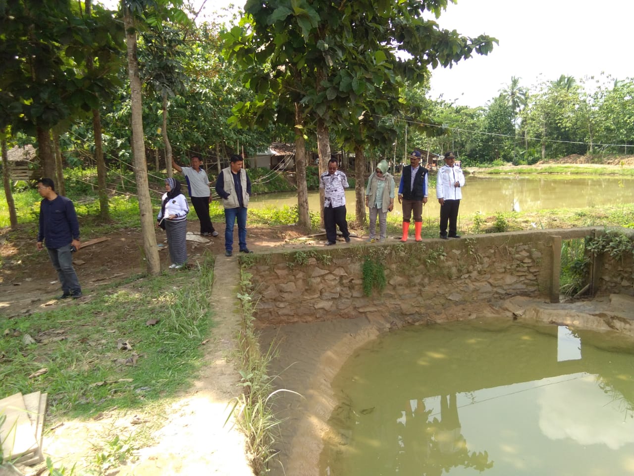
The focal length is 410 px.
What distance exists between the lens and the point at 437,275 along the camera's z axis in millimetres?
7160

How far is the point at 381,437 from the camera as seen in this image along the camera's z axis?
14.3 feet

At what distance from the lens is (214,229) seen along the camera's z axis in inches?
329

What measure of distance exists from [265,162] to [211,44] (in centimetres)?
1957

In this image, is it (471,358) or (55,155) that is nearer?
(471,358)

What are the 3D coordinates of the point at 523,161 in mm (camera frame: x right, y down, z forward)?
(21268, -7871, 42406)

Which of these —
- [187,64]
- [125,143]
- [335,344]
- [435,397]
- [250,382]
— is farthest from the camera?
[125,143]

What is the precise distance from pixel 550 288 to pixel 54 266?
804 centimetres

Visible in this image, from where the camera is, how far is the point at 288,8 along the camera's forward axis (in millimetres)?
5496

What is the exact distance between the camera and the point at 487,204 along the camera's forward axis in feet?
57.9

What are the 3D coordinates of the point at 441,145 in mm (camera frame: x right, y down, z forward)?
(11537, -8601, 38188)

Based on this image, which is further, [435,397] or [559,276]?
[559,276]

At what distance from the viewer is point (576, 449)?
158 inches

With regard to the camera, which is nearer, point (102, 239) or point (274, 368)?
point (274, 368)

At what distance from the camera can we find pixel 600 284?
7.64 m

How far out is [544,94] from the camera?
40969mm

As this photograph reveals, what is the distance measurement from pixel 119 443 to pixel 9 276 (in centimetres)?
614

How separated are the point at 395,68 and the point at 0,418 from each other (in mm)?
7833

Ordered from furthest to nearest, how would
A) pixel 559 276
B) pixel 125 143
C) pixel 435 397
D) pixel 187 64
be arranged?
pixel 125 143
pixel 187 64
pixel 559 276
pixel 435 397

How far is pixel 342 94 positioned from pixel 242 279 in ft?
10.7

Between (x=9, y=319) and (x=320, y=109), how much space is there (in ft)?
16.5

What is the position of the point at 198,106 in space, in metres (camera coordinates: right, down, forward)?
(-4.79, -5.31, 16.64)

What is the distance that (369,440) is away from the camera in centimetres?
430
